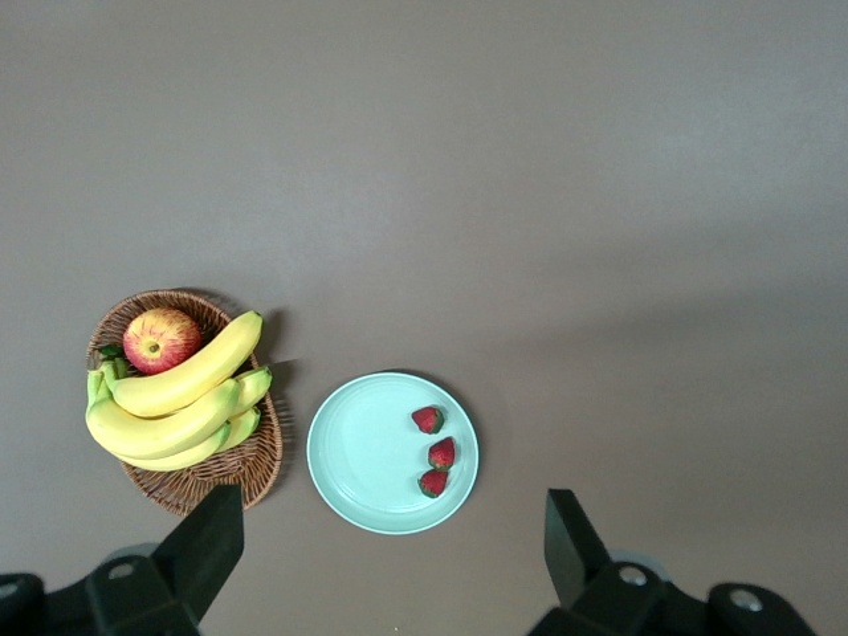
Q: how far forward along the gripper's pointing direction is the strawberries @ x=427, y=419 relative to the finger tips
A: 41.6 centimetres from the fingertips.
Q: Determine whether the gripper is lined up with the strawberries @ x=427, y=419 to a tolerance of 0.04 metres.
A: no
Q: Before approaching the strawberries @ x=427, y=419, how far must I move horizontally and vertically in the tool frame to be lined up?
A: Shift 0.9 centimetres to the right and 8.3 centimetres down.
